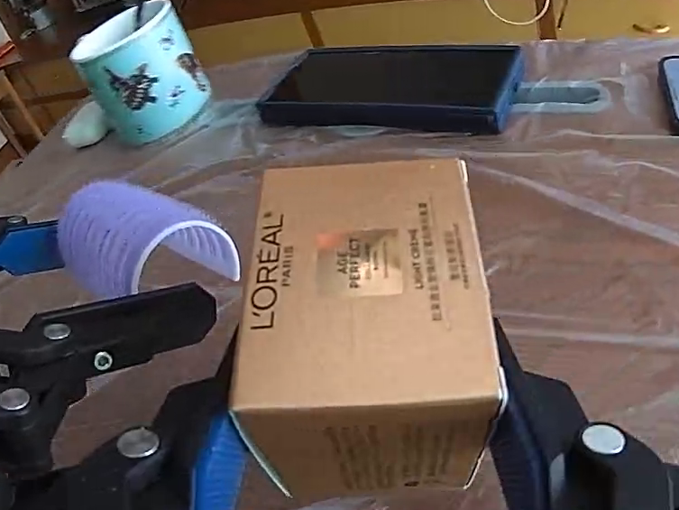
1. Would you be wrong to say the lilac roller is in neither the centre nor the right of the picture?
No
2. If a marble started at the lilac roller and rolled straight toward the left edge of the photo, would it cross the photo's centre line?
No
